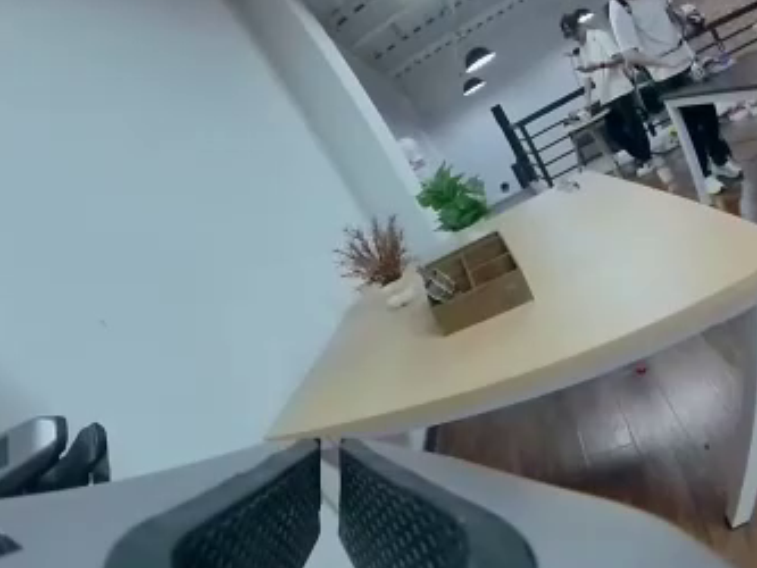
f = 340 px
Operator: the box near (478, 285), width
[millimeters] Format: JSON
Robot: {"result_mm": 205}
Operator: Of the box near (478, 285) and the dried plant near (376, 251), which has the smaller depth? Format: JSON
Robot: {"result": "box"}
